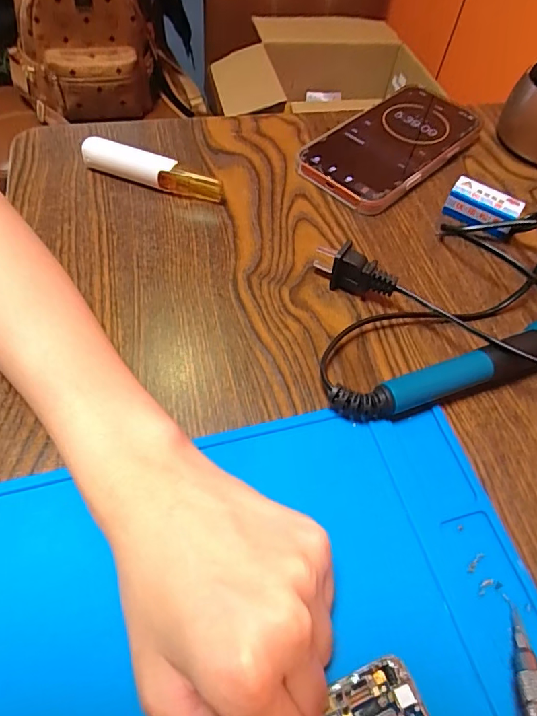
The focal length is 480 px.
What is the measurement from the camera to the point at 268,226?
0.330m

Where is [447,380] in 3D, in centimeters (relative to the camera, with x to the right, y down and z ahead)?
(9.4, 1.2, 24.8)

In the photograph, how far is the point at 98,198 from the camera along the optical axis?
336 mm

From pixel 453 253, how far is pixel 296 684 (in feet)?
0.913

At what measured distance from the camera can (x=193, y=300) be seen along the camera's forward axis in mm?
288

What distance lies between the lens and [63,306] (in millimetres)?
234

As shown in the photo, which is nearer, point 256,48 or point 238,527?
point 238,527

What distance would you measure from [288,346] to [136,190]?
0.170 meters

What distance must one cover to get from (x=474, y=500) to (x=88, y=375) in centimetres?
18.9

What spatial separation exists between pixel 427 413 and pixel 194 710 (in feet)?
0.562

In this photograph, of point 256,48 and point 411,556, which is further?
point 256,48

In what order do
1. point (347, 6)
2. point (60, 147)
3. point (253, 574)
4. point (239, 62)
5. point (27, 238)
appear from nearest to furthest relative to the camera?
point (253, 574) → point (27, 238) → point (60, 147) → point (239, 62) → point (347, 6)

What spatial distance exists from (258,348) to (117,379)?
0.086 m

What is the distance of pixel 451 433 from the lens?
0.251 metres

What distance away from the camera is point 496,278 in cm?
32.0

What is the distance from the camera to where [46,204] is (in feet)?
1.061

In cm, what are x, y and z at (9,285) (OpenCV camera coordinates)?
(-12.5, -3.5, 23.0)

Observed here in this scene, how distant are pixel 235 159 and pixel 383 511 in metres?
0.281

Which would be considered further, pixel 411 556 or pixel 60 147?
pixel 60 147

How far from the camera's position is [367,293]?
29.3 cm

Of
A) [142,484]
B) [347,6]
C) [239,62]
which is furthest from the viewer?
[347,6]

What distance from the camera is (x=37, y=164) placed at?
346 millimetres

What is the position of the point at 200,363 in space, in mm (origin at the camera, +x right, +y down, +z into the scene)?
(-38, 3, 264)
